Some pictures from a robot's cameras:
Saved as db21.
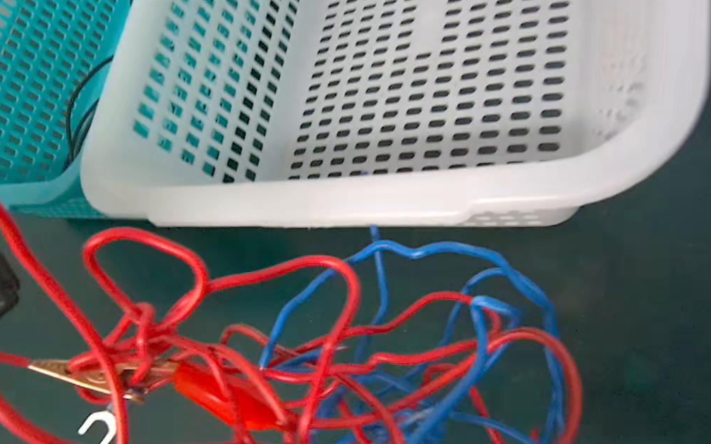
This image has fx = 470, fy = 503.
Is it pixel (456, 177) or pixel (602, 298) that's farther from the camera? pixel (602, 298)
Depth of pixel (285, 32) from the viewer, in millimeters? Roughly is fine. 347
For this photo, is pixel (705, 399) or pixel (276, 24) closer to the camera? pixel (705, 399)
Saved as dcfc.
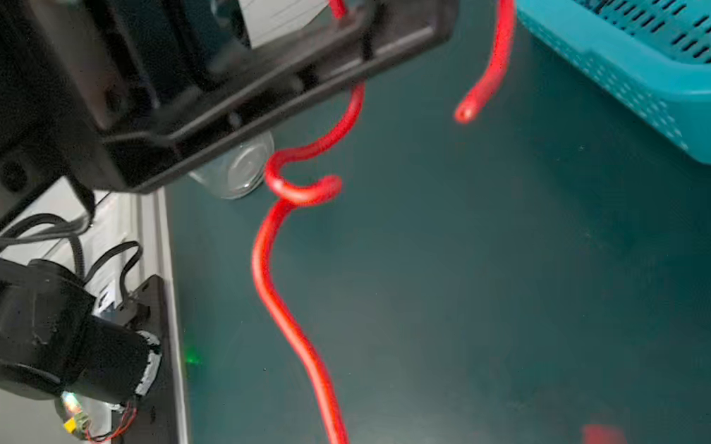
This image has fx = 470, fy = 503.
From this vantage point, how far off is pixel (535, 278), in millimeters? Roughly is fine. 279
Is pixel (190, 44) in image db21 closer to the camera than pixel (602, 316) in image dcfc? No.
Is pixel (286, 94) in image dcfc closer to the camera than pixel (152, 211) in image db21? Yes.
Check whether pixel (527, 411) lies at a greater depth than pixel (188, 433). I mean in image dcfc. No.
